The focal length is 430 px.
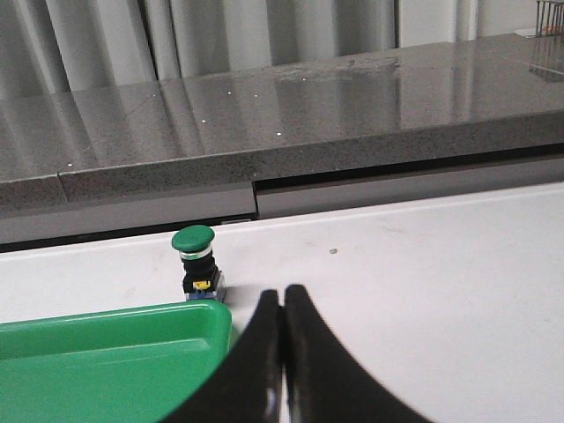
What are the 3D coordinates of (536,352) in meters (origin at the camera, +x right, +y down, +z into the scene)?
(0.192, 0.112, 0.326)

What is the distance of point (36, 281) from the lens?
0.50 meters

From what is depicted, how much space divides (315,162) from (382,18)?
0.66 meters

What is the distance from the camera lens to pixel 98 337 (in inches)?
15.03

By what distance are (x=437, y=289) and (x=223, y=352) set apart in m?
0.20

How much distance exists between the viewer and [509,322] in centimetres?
35.5

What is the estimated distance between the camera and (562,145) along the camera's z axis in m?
0.54

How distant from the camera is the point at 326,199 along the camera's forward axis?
1.827ft

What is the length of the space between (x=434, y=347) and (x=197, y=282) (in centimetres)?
20.4

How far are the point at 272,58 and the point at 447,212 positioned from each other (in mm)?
683

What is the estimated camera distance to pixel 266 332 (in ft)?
0.29

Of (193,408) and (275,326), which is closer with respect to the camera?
(193,408)

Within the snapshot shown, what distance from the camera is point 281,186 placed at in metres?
0.55

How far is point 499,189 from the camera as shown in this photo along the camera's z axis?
55.6 cm

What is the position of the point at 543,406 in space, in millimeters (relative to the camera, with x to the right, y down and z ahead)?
(174, 135, 287)

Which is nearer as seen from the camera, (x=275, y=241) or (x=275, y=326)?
(x=275, y=326)

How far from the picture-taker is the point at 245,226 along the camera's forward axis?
0.55 metres

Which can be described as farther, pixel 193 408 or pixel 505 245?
pixel 505 245

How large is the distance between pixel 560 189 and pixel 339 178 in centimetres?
27.0

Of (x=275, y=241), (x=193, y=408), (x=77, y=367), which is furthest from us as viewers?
(x=275, y=241)

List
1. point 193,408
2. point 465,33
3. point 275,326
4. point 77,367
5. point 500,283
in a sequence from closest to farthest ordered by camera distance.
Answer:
point 193,408
point 275,326
point 77,367
point 500,283
point 465,33

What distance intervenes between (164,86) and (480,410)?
2.894 ft

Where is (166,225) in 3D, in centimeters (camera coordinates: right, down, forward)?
(-14.7, 3.1, 56.5)
